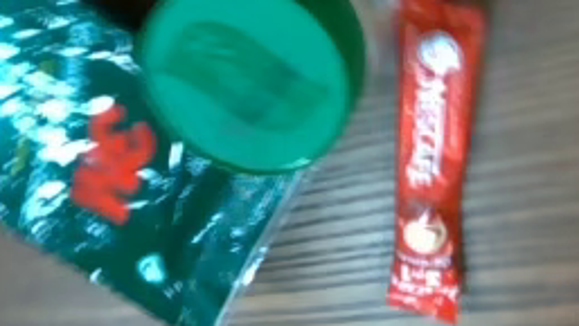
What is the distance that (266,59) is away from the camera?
208 mm

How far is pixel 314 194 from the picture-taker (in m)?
0.337

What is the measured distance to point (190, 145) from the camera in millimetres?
236

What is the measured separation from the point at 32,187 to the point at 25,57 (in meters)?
0.066

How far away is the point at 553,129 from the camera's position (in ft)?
0.936

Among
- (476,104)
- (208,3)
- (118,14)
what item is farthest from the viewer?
(118,14)

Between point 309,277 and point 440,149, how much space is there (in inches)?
4.28

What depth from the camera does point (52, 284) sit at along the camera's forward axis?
0.431 meters

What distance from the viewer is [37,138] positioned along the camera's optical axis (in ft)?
1.047

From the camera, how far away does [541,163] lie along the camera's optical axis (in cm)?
29.4

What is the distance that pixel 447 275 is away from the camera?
1.061 ft

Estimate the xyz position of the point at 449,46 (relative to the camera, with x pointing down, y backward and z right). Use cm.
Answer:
(-4.3, -26.7, 5.8)

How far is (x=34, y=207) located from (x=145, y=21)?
0.346 feet

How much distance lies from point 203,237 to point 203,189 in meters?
0.025

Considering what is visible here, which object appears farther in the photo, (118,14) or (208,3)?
(118,14)

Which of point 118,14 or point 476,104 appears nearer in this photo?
point 476,104

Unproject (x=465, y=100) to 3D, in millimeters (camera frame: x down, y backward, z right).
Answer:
(-24, -278, 66)

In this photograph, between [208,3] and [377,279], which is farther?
[377,279]

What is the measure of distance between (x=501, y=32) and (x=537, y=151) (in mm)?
52

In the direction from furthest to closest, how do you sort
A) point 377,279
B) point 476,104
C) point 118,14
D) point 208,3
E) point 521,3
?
point 377,279 > point 118,14 > point 476,104 > point 521,3 > point 208,3

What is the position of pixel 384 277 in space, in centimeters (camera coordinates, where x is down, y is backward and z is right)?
(5.3, -35.1, 4.4)

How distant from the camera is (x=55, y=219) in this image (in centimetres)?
34.2
